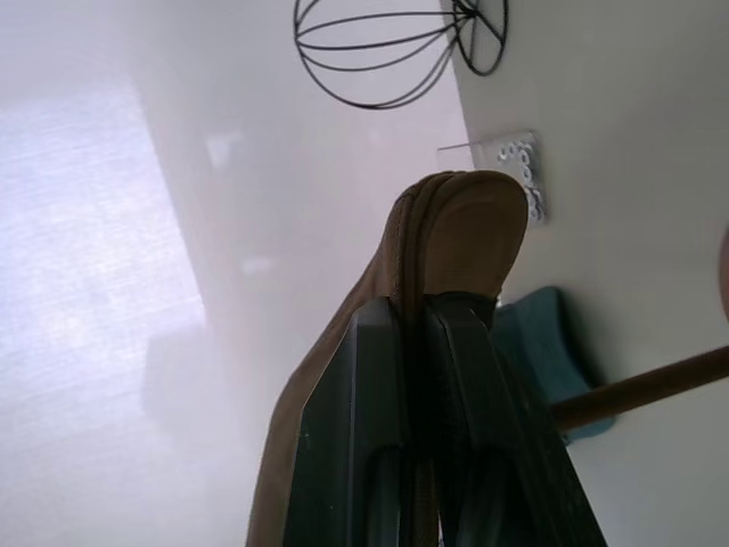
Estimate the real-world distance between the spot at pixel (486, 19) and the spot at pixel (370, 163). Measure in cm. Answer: 25.5 centimetres
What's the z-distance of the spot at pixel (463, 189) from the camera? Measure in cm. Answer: 10.5 centimetres
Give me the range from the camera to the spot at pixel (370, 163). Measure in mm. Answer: 674 millimetres
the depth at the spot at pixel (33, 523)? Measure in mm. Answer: 713 millimetres
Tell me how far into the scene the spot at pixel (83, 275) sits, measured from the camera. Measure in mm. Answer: 655 millimetres
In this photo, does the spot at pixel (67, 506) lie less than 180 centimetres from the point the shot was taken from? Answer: Yes
